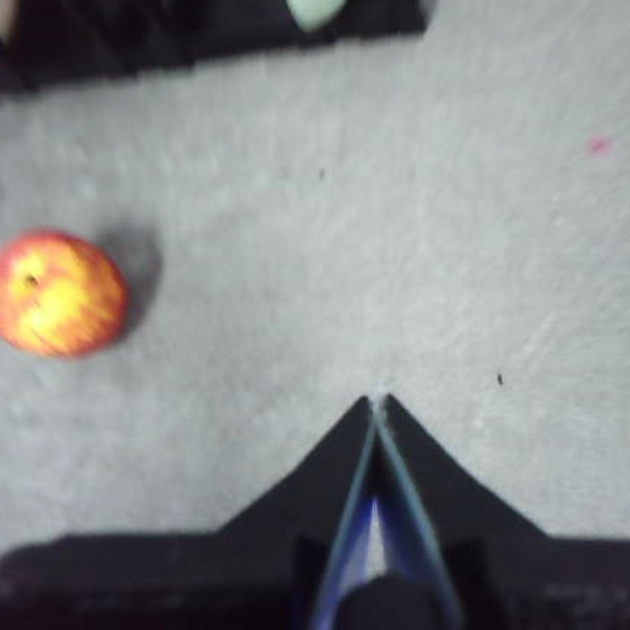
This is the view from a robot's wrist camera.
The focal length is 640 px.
How far off are the gripper fingertips from the rack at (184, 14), in m?

0.402 metres

How far is the apple from me, looking through this camera, in m?

0.356 metres

Which direction and how far sideways to align the fingertips with the apple, in m?

0.180 metres left

